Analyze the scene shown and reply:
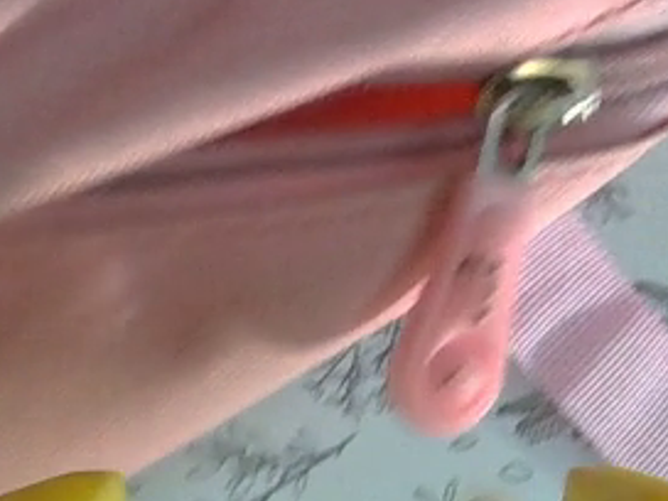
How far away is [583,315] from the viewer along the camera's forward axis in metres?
0.191

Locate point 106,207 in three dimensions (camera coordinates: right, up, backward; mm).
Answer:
(-25, 5, -104)

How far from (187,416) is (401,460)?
7.5 centimetres

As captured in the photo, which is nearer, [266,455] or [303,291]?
[303,291]

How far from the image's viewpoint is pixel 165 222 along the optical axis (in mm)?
106

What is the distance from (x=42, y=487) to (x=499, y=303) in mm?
53

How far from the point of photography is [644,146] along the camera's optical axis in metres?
0.121

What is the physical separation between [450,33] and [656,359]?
118 mm

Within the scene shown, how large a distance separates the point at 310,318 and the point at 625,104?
46 mm

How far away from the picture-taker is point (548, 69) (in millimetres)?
108

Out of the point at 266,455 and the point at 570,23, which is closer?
the point at 570,23

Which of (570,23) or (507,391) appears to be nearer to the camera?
(570,23)

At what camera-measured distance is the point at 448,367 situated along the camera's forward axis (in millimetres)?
110

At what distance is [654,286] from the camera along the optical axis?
0.199 metres

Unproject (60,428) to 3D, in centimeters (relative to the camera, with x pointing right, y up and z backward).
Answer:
(-3.1, -2.0, -11.1)

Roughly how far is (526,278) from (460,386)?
0.082 m

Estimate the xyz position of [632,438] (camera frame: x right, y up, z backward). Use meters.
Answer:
(0.059, -0.037, -0.193)

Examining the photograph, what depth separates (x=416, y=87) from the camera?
0.350 ft

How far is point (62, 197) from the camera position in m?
0.102

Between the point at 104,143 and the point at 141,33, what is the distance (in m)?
0.012

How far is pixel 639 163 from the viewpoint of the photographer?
0.200 metres
